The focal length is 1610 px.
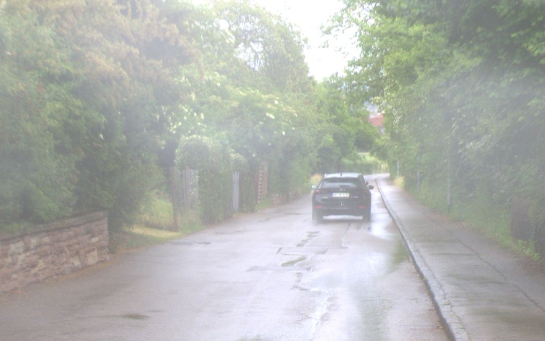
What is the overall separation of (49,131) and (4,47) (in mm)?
4529

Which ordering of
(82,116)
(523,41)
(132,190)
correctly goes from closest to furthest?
(523,41) → (82,116) → (132,190)

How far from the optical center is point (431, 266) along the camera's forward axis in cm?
2456

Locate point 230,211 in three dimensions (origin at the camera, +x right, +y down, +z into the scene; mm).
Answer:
(-1217, 1166, 46449)

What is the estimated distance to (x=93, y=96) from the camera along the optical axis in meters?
22.6

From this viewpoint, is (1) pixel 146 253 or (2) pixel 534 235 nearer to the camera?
(2) pixel 534 235

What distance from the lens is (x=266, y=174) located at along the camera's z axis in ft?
194

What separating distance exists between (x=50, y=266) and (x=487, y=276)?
583 cm

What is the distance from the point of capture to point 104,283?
2211 cm

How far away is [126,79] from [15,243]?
3.87m

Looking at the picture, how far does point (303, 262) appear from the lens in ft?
91.6

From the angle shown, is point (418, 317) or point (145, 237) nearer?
point (418, 317)

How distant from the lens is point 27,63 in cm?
1823

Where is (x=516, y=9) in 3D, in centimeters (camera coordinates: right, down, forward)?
(266, -174, 1752)

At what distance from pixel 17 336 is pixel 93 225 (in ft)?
26.9

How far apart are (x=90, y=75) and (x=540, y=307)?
7844 millimetres

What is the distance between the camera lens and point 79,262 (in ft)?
74.8

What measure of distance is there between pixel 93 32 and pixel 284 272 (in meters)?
5.22

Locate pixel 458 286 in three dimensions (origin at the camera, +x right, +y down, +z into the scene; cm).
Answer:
(232, 144, 2005)

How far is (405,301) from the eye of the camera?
19.5m

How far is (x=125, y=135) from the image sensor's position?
77.8 ft

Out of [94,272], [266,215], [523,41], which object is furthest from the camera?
[266,215]

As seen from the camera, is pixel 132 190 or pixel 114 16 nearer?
pixel 114 16
